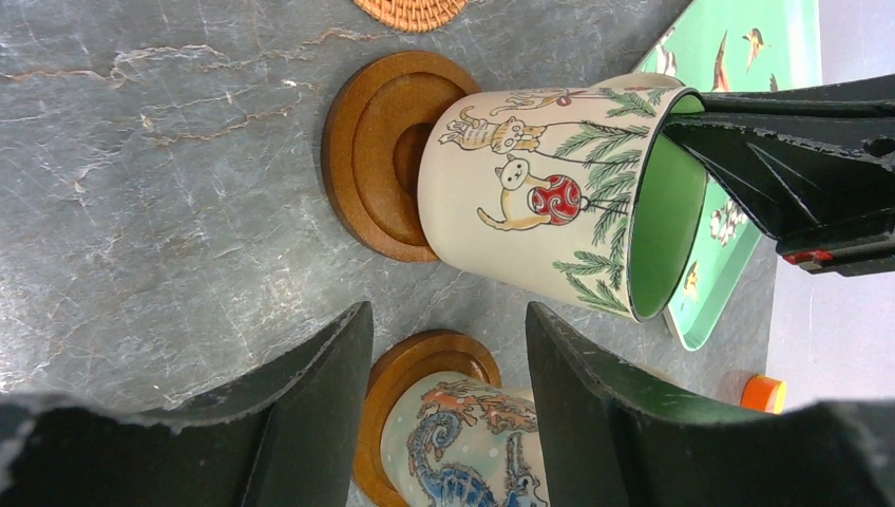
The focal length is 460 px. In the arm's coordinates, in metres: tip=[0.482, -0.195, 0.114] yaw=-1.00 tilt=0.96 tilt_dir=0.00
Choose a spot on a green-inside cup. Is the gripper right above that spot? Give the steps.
Green-inside cup: pixel (675, 176)
Going straight down, the gripper lands at: (327, 272)
Offset right in the picture ≈ 0.142 m
Offset up in the picture ≈ 0.047 m
Picture right, in the arm's axes = (cos(yaw), sin(yaw)) = (cos(-1.00), sin(-1.00)) = (0.540, -0.841)
Picture up, in the arm's axes = (-sin(yaw), cos(yaw)) = (0.841, 0.540)
Move = offset right * picture right + offset up * picture up = 0.142 * (0.540, -0.841) + 0.047 * (0.841, 0.540) = (0.116, -0.094) m
Target = tip + move = (0.482, -0.195) + (0.116, -0.094) = (0.598, -0.289) m
Length of the move = sqrt(0.116^2 + (-0.094)^2) = 0.149 m
Lined up (within 0.02 m)? 0.149 >= 0.02, so no
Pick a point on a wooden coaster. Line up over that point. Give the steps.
Wooden coaster: pixel (393, 100)
Going straight down, the gripper lands at: (327, 272)
Offset right in the picture ≈ 0.032 m
Offset up in the picture ≈ 0.084 m
Picture right, in the arm's axes = (cos(yaw), sin(yaw)) = (cos(-1.00), sin(-1.00)) = (0.540, -0.841)
Picture up, in the arm's axes = (-sin(yaw), cos(yaw)) = (0.841, 0.540)
Move = offset right * picture right + offset up * picture up = 0.032 * (0.540, -0.841) + 0.084 * (0.841, 0.540) = (0.088, 0.018) m
Target = tip + move = (0.482, -0.195) + (0.088, 0.018) = (0.570, -0.177) m
Length of the move = sqrt(0.088^2 + 0.018^2) = 0.090 m
Already lined up (within 0.02 m)? 0.090 >= 0.02, so no
